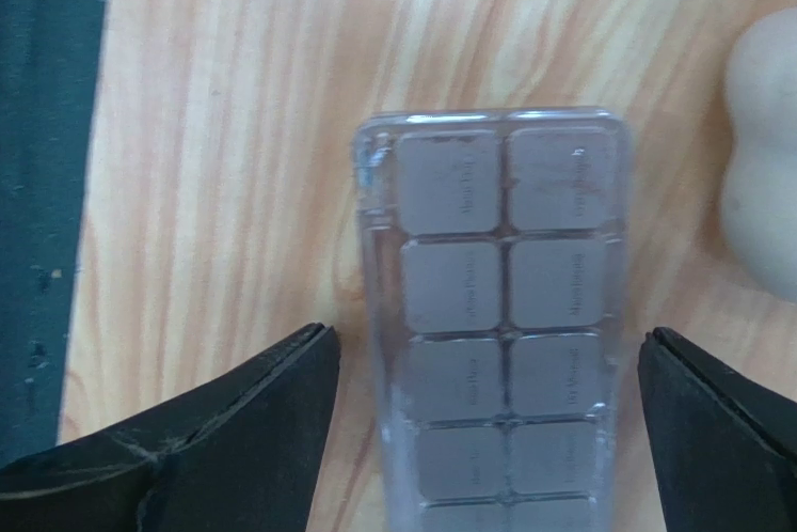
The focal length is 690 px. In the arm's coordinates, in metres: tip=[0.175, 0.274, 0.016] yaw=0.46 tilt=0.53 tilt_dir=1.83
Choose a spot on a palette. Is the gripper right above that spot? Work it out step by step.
Palette: at (495, 187)
Going straight down, the gripper lands at: (480, 340)
Offset right in the picture: about 0.003 m
Offset up in the picture: about 0.037 m
Picture right, in the arm's axes = (cos(yaw), sin(yaw)) = (cos(0.46), sin(0.46)) = (0.896, 0.444)
Picture up, in the arm's axes = (-sin(yaw), cos(yaw)) = (-0.444, 0.896)
Move = offset right * picture right + offset up * picture up = 0.003 * (0.896, 0.444) + 0.037 * (-0.444, 0.896) = (-0.014, 0.034) m
Goal = tip + move = (0.175, 0.274) + (-0.014, 0.034) = (0.161, 0.308) m
Length of the move = sqrt((-0.014)^2 + 0.034^2) = 0.037 m
Lined up (within 0.02 m)? 0.037 >= 0.02, so no
